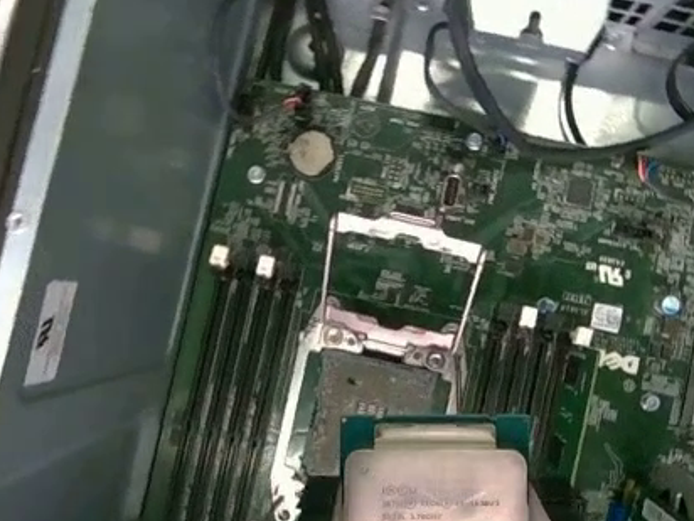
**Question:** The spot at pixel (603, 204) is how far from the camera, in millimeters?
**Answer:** 294

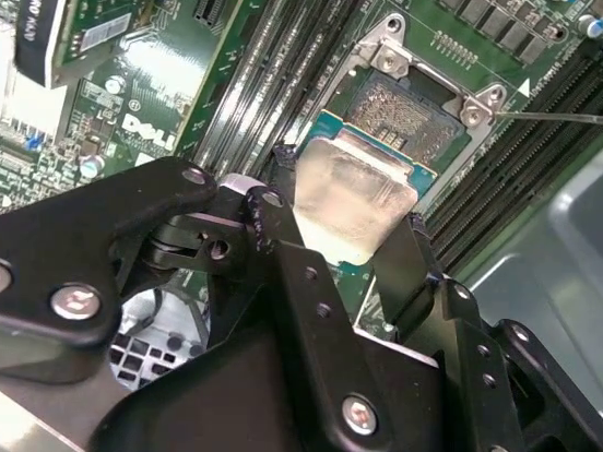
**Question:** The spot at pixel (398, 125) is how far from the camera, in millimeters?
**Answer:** 196

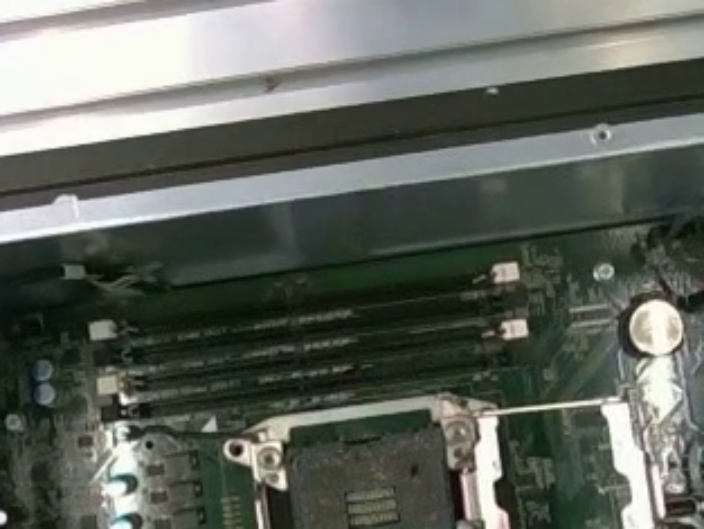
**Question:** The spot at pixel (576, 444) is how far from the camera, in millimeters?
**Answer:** 330

